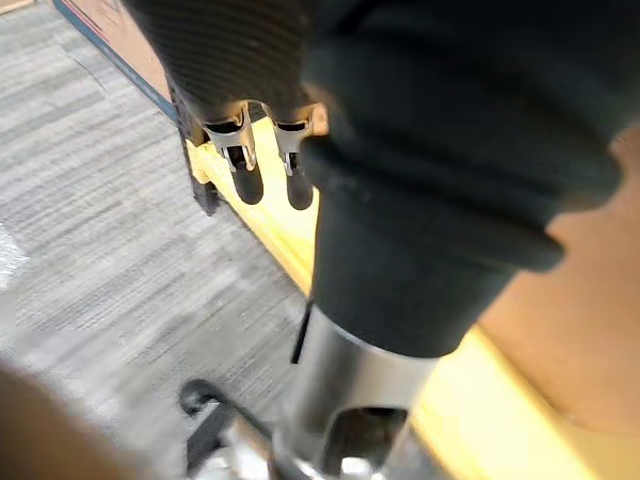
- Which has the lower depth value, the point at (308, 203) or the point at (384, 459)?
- The point at (384, 459) is closer to the camera.
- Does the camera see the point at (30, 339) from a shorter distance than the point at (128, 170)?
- Yes.
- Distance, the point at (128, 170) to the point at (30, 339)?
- About 34.6 cm apart.
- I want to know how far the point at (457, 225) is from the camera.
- 6.2 cm from the camera.
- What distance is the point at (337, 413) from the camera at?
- The depth is 9.9 cm.
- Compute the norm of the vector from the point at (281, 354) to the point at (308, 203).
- ~47.7 cm
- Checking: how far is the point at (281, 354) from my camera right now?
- Somewhere near 58.4 cm.
